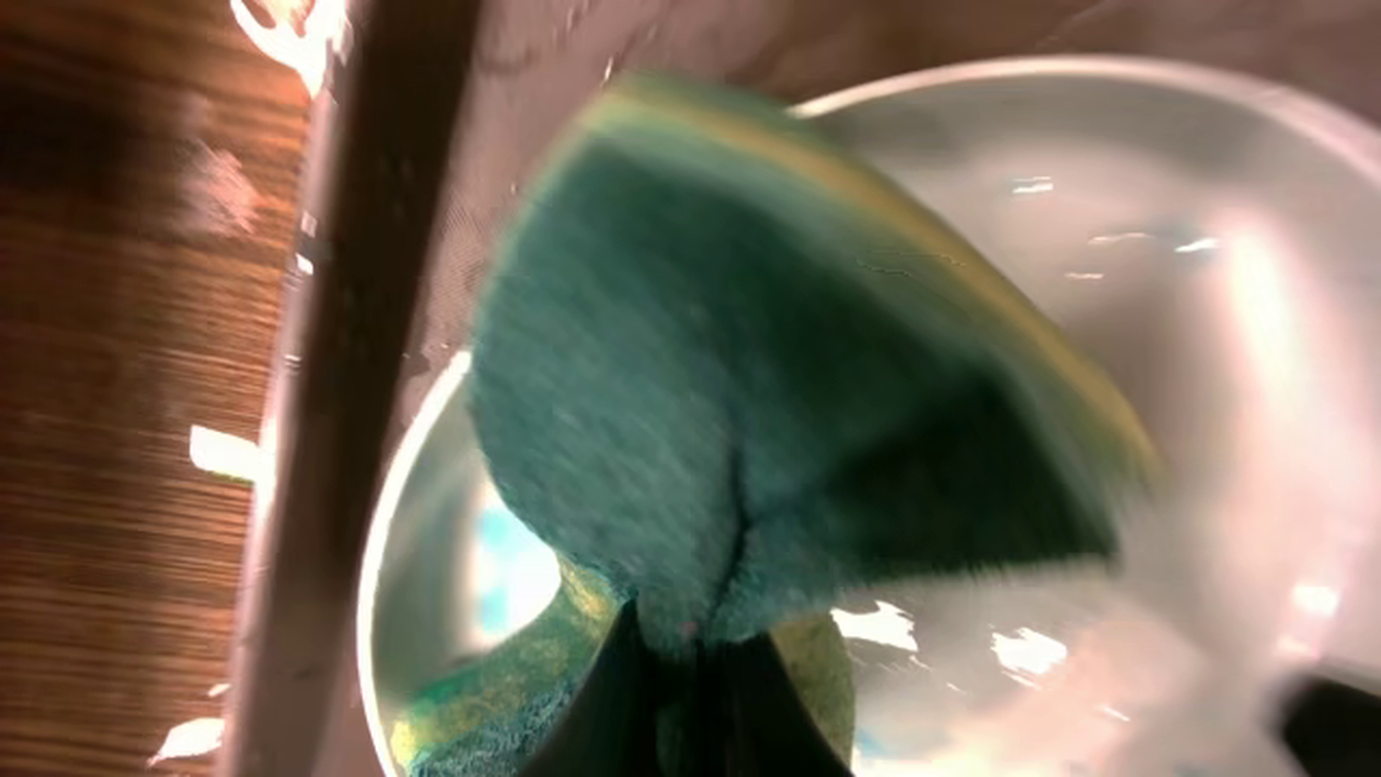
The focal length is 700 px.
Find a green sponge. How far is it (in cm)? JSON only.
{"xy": [792, 417], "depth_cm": 8.3}
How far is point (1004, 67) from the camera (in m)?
0.098
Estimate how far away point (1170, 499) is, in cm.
12.3
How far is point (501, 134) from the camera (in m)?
0.099
